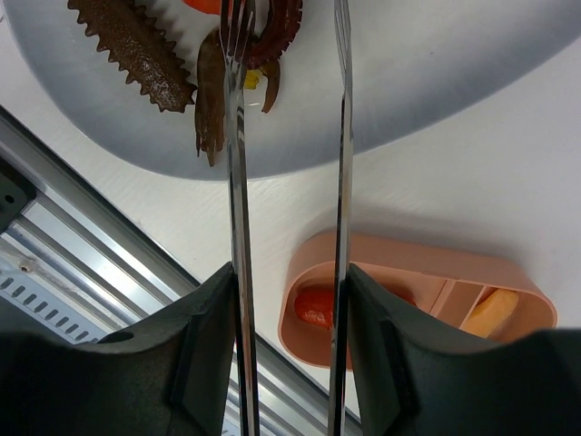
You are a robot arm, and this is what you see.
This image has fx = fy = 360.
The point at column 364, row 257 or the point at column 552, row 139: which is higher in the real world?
point at column 364, row 257
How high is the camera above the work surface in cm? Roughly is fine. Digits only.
22
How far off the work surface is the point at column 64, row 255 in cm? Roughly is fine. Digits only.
0
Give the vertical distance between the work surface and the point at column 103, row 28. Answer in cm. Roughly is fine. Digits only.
3
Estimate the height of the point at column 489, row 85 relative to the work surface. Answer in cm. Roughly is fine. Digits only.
3
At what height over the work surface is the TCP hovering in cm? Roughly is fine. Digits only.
10
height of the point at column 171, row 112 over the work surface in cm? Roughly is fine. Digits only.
2
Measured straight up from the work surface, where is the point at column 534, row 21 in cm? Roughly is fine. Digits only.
2
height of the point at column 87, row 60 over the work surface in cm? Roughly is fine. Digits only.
2
